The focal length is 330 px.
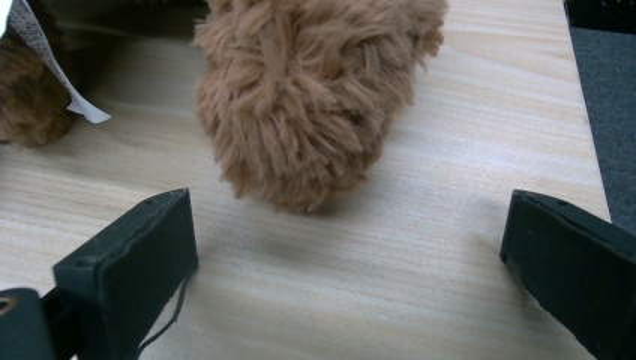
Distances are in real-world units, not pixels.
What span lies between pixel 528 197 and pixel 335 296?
5.6cm

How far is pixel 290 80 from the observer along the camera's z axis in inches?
3.00

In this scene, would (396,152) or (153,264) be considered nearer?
(153,264)

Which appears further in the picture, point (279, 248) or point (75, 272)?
point (279, 248)

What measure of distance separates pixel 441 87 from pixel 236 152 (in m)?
0.091

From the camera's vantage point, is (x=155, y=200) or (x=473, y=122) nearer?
(x=155, y=200)

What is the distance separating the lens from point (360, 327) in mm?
88

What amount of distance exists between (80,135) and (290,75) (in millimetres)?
91

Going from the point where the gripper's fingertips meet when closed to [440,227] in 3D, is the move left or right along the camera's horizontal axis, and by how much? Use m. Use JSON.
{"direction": "right", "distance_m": 0.030}

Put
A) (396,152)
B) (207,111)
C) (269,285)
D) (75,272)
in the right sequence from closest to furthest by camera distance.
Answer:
(75,272) → (207,111) → (269,285) → (396,152)

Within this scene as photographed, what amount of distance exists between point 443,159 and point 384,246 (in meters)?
0.038

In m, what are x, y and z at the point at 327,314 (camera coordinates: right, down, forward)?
(0.003, 0.037, 0.090)

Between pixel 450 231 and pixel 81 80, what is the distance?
0.495ft

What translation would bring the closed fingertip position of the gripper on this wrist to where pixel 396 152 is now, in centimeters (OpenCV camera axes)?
(1.9, -1.6, 0.2)

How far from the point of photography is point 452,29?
0.467ft

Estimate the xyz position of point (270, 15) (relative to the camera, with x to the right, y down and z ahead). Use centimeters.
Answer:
(-1.1, -3.7, 7.4)

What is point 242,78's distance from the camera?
0.241 ft

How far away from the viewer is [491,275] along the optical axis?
9.5cm

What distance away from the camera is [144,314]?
63 millimetres

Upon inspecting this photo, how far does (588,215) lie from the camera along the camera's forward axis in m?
0.068

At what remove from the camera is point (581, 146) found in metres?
0.115

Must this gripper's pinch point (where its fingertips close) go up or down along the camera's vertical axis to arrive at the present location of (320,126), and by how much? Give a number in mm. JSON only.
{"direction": "up", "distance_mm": 19}

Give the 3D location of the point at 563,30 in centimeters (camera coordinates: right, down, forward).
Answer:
(10.8, -6.5, 14.2)

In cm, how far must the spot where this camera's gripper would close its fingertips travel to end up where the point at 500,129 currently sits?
6.3

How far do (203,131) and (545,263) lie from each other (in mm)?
110

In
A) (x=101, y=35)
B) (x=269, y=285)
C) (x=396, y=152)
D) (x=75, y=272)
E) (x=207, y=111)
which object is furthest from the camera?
(x=101, y=35)

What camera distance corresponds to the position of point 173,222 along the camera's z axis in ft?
0.238
